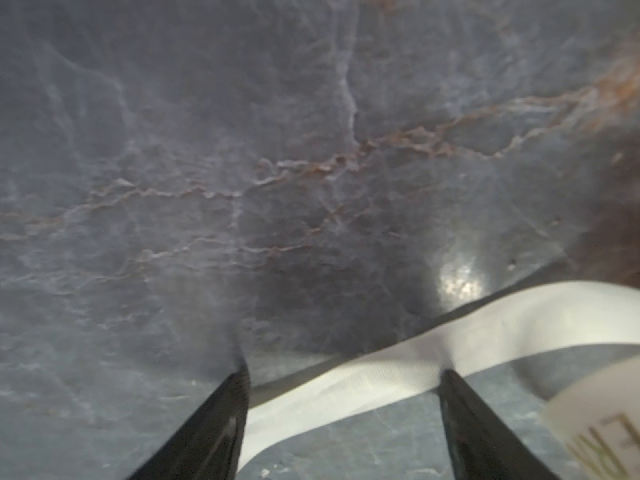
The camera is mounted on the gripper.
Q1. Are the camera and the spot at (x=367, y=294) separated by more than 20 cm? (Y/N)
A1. N.

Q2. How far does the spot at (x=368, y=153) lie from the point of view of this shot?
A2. 6.6 cm.

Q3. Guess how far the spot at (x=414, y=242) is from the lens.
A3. 7.4 cm.

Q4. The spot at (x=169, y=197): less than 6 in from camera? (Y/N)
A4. Y.

